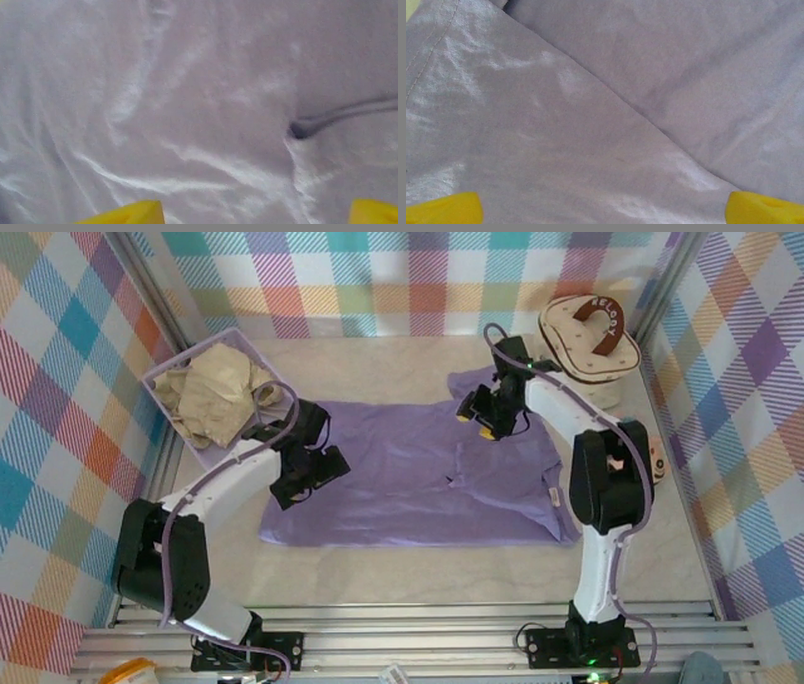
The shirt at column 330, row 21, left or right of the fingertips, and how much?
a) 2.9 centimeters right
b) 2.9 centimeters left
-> a
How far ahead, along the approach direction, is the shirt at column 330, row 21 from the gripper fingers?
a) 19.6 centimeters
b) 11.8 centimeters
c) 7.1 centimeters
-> c
